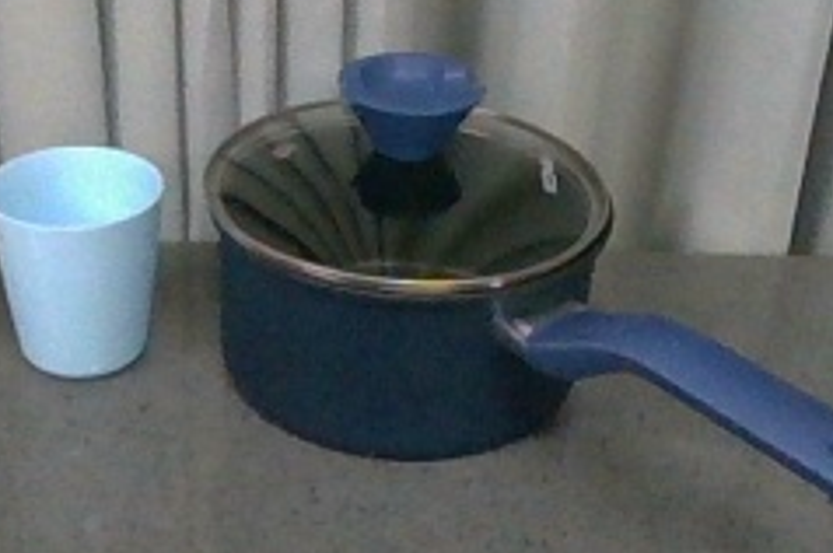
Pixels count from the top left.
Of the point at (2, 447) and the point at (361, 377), the point at (2, 447) is lower.
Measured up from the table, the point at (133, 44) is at 5 inches.
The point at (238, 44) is 5 inches above the table.
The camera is 14 inches above the table.
